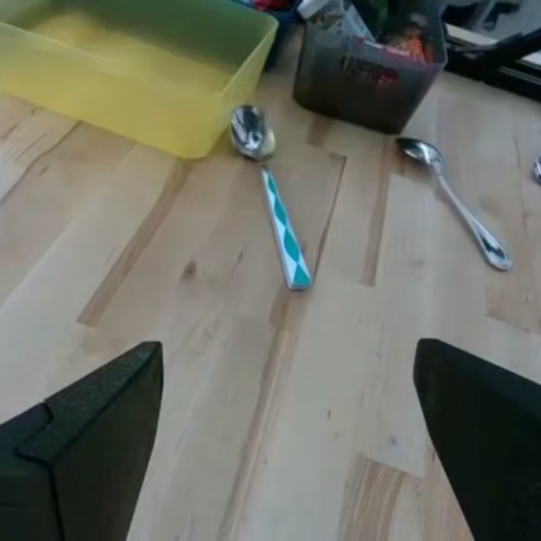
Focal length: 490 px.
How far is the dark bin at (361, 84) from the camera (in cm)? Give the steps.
Actual span ≈ 14.5 cm
Opposite edges: (293, 88), (444, 63)
Span in pixels = √((444 − 293)² + (88 − 63)²) = 153 px
Depth = focal length × actual span ÷ span in pixels = 490 × 14.5 ÷ 153 = 46.4 cm
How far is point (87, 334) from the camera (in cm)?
28.7
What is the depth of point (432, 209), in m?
0.434
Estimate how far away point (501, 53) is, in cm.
61.8
